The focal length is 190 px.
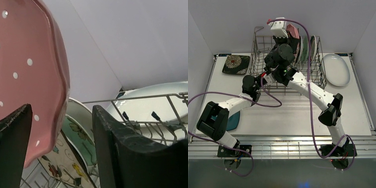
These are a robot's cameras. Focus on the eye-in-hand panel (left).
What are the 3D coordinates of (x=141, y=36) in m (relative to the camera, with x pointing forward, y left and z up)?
(0.722, -0.169, 0.209)

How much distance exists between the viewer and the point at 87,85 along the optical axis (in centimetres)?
77.7

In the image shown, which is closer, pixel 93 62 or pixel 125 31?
pixel 125 31

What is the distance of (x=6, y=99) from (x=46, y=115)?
0.188 feet

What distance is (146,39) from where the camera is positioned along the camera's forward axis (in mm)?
719

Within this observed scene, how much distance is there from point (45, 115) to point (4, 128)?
7.8 cm

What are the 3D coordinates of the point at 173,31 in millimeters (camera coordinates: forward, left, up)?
(658, -257, 205)

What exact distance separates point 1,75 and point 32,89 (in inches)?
1.82

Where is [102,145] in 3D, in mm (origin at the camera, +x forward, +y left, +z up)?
(101, -4, -26)

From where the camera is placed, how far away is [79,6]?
0.76 metres

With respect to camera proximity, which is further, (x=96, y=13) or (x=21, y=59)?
(x=96, y=13)

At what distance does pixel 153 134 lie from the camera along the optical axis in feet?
1.88

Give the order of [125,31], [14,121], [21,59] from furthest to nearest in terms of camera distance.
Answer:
1. [125,31]
2. [21,59]
3. [14,121]

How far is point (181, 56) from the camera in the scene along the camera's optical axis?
0.70 m

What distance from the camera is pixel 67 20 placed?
0.74 m

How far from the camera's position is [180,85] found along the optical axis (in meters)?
0.65

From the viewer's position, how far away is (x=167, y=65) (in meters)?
0.75

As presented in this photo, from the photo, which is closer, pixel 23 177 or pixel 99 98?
pixel 23 177

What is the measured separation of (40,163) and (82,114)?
0.22 m

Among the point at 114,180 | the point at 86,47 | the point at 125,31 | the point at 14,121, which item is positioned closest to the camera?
the point at 114,180

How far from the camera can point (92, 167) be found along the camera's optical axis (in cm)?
53.2

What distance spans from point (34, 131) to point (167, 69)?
67.6 cm

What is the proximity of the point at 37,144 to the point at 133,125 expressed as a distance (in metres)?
0.39
